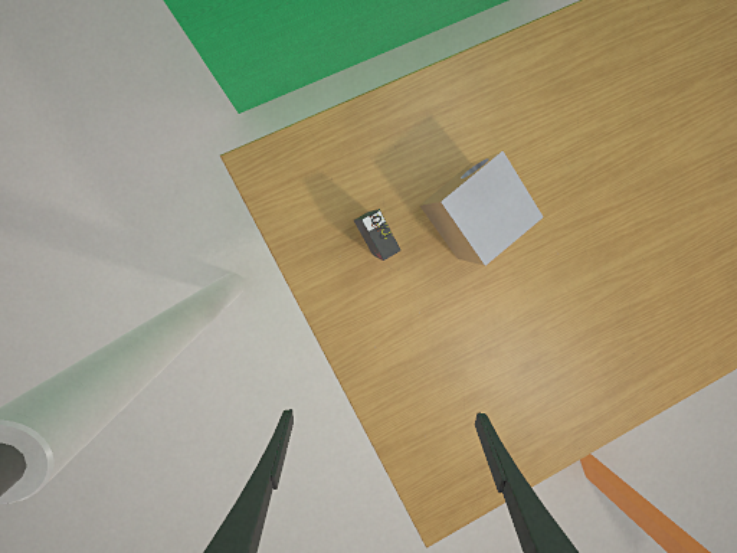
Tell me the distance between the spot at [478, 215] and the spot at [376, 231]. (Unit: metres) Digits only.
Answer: 0.10
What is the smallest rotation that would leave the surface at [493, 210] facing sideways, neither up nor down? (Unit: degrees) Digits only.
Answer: 90
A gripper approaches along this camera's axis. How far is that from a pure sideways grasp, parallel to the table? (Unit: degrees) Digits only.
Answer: 77
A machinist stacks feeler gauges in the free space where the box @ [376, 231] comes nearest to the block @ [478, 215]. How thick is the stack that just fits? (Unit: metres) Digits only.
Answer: 0.05
